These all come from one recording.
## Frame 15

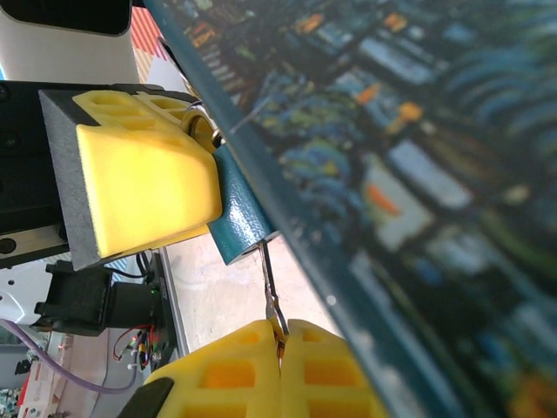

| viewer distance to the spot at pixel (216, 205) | 3.3 inches |
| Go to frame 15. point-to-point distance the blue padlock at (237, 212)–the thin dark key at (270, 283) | 0.8 inches |
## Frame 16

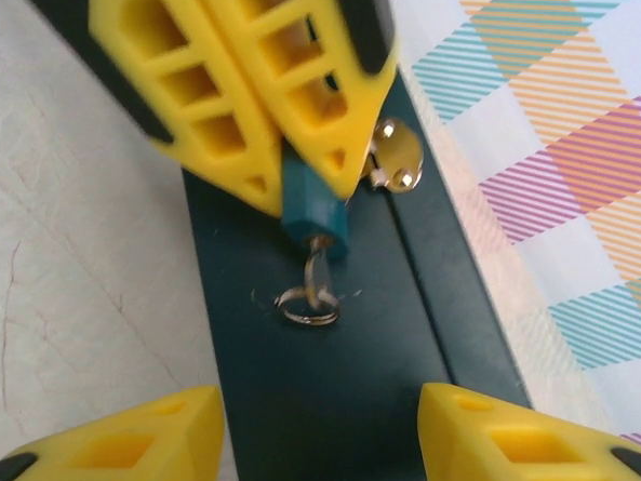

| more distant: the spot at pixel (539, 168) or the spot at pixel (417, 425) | The spot at pixel (539, 168) |
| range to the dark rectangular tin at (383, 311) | 4.2 inches |
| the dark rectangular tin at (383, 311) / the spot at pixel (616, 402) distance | 21.8 inches |
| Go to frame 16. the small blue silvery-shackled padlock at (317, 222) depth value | 3.7 inches |
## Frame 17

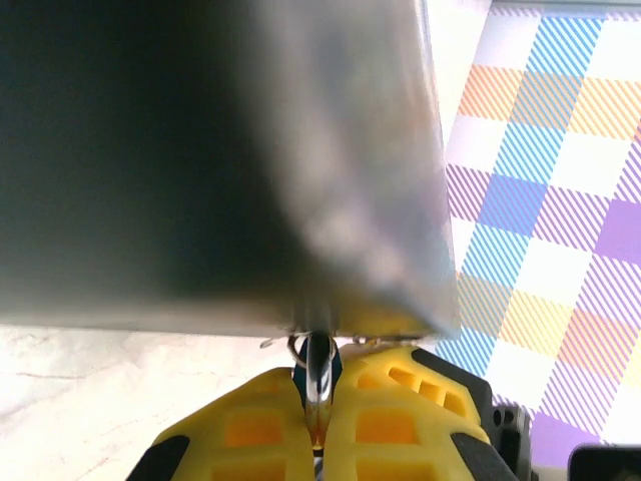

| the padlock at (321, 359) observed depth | 3.0 inches |
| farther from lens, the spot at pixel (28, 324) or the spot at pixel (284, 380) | The spot at pixel (28, 324) |
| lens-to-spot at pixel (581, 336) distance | 23.6 inches |
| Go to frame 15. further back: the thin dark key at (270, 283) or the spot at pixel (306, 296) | The spot at pixel (306, 296) |
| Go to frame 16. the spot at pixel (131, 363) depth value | 6.7 inches |
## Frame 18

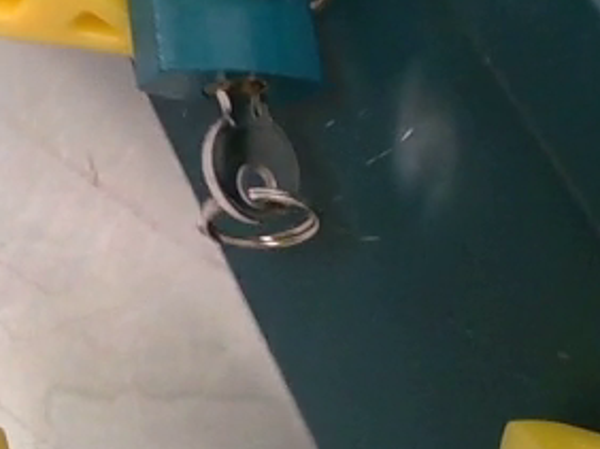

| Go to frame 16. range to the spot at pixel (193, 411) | 3.0 inches |
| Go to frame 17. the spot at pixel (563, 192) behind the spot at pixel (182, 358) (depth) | 16.6 inches |
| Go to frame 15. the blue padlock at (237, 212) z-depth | 3.2 inches |
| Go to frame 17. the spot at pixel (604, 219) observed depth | 23.4 inches |
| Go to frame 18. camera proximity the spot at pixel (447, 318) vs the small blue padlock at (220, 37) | The small blue padlock at (220, 37) |
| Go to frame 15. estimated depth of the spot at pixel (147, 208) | 3.4 inches |
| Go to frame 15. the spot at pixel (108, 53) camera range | 5.3 inches |
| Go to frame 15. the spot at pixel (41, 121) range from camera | 4.7 inches |
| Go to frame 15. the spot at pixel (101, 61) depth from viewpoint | 5.3 inches |
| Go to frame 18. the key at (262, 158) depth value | 4.0 inches |
